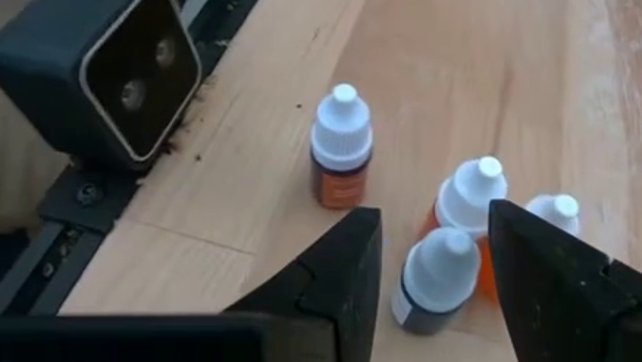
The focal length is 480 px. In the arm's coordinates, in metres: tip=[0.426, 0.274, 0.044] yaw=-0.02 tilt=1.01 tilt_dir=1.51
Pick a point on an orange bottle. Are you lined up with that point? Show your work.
Orange bottle: at (472, 206)
Going straight down, the gripper lands at: (434, 222)
Offset right in the image ≈ 0.011 m
Offset up in the image ≈ 0.007 m
Image right, in the arm's axes = (cos(yaw), sin(yaw)) = (cos(-0.02), sin(-0.02)) = (1.000, -0.020)
Image up, in the arm's axes = (-sin(yaw), cos(yaw)) = (0.020, 1.000)
Move = offset right × image right + offset up × image up = 0.011 × (1.000, -0.020) + 0.007 × (0.020, 1.000) = (0.011, 0.007) m
Goal = tip + move = (0.426, 0.274) + (0.011, 0.007) = (0.437, 0.281) m
Distance to move = √(0.011² + 0.007²) = 0.013 m
Lined up (within 0.02 m)? 0.013 < 0.02, so yes
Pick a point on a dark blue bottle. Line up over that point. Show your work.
Dark blue bottle: at (435, 284)
Going straight down, the gripper lands at: (434, 222)
Offset right in the image ≈ 0.001 m
Offset up in the image ≈ -0.011 m
Image right, in the arm's axes = (cos(yaw), sin(yaw)) = (cos(-0.02), sin(-0.02)) = (1.000, -0.020)
Image up, in the arm's axes = (-sin(yaw), cos(yaw)) = (0.020, 1.000)
Move = offset right × image right + offset up × image up = 0.001 × (1.000, -0.020) + (-0.011) × (0.020, 1.000) = (0.001, -0.011) m
Goal = tip + move = (0.426, 0.274) + (0.001, -0.011) = (0.427, 0.263) m
Distance to move = √(0.001² + (-0.011)²) = 0.011 m
Lined up already (within 0.02 m)? 0.011 < 0.02, so yes
